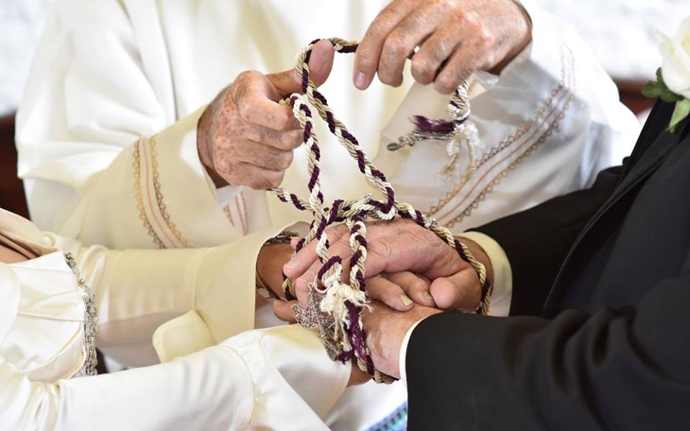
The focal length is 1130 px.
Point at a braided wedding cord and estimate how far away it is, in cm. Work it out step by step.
Location: (353, 216)
Edge pixels: (333, 38), (376, 380)
Span in pixels = √((376 - 333)² + (380 - 38)²) = 345 px
Actual span ≈ 30.1 cm
Distance = focal length · actual span / span in pixels = 1130 · 30.1 / 345 = 98.6 cm
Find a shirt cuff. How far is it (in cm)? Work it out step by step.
Location: (498, 272)
Edge pixels: (484, 233), (507, 314)
Span in pixels = √((507 - 484)² + (314 - 233)²) = 84 px
Actual span ≈ 8.5 cm
Distance = focal length · actual span / span in pixels = 1130 · 8.5 / 84 = 114.3 cm
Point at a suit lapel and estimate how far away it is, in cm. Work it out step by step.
Location: (628, 182)
Edge pixels: (545, 309), (671, 105)
Span in pixels = √((671 - 545)² + (309 - 105)²) = 240 px
Actual span ≈ 21.3 cm
Distance = focal length · actual span / span in pixels = 1130 · 21.3 / 240 = 100.3 cm
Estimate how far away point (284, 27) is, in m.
1.291
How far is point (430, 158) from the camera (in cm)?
122.6
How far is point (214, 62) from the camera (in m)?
1.325
